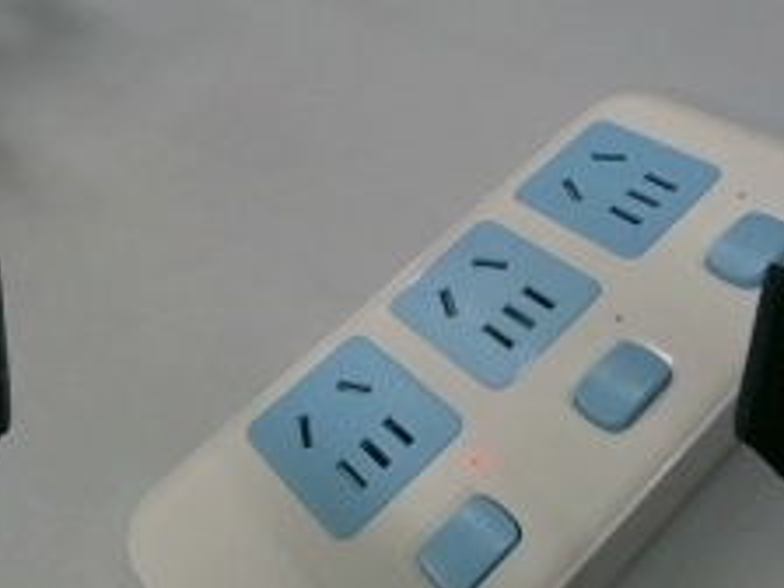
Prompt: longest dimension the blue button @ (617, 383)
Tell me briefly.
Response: At its longest, the blue button @ (617, 383) measures roughly 1.8 cm.

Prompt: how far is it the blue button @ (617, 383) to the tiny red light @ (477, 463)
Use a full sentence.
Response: The segment joining the blue button @ (617, 383) and the tiny red light @ (477, 463) has a length of 3.1 cm.

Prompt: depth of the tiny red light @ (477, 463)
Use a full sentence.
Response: Measured from the camera, the tiny red light @ (477, 463) is 14.3 cm away.

